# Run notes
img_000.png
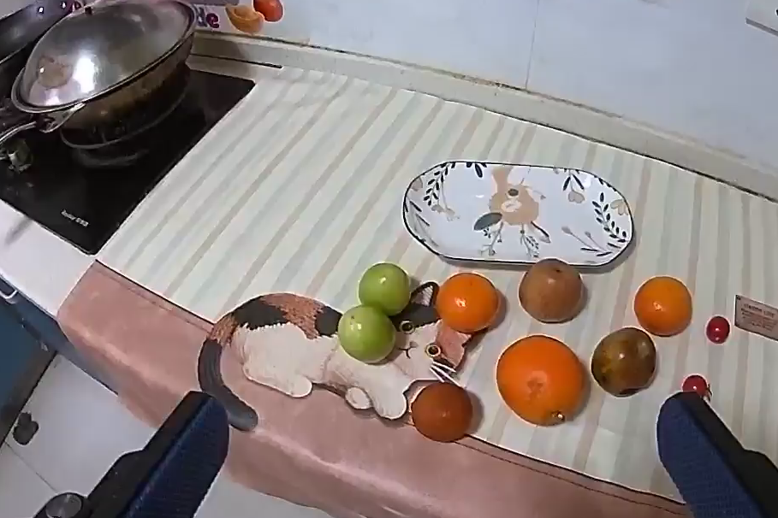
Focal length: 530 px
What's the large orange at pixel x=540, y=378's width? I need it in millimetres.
77 mm.
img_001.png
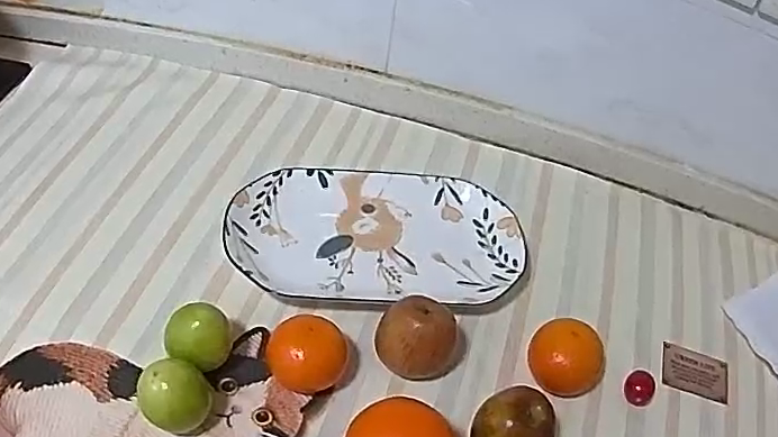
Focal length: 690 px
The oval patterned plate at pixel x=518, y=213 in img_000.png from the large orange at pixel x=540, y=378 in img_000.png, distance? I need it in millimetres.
252 mm.
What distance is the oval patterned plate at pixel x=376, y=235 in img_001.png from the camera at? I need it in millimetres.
643 mm.
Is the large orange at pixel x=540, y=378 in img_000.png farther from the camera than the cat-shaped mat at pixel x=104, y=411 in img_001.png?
Nope.
